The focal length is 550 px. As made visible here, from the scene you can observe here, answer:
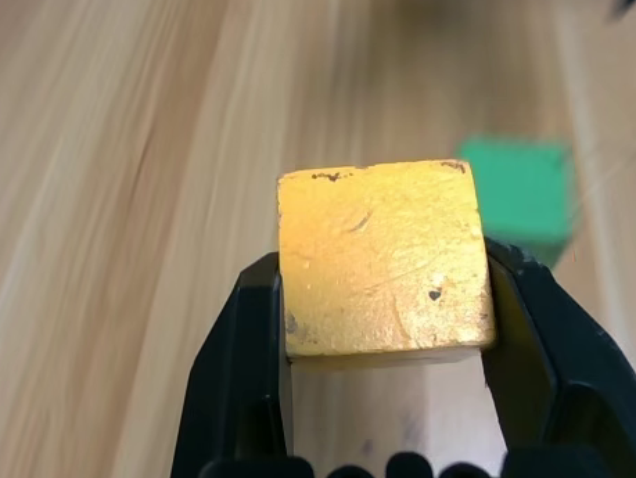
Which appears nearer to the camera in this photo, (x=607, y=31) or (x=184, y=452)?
(x=184, y=452)

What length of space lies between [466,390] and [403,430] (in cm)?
3.2

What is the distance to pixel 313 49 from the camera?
1.112 ft

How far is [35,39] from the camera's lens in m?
0.355

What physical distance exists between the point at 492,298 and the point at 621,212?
19.9 centimetres

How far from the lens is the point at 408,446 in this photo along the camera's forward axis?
22.7cm

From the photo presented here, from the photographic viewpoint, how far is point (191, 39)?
35.0 cm

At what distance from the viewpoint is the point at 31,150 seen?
31.4 cm

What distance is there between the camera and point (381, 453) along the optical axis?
0.226 metres

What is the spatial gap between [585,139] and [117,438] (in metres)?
0.275

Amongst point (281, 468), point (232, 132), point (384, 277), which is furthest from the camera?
point (232, 132)

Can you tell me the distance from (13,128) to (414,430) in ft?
0.924

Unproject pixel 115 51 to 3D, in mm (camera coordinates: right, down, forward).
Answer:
(-130, -120, 348)

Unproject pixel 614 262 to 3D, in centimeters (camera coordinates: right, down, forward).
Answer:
(13.9, 1.1, 25.9)

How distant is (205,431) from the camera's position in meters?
0.079

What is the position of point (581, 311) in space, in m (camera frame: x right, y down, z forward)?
(0.045, 0.012, 0.094)

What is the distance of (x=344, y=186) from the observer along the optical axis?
11.9cm

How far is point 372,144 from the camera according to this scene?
11.90 inches

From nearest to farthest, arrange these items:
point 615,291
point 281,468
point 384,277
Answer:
point 281,468, point 384,277, point 615,291

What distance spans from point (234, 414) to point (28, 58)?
1.142 ft

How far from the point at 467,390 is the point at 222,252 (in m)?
0.133

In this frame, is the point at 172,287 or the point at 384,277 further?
the point at 172,287
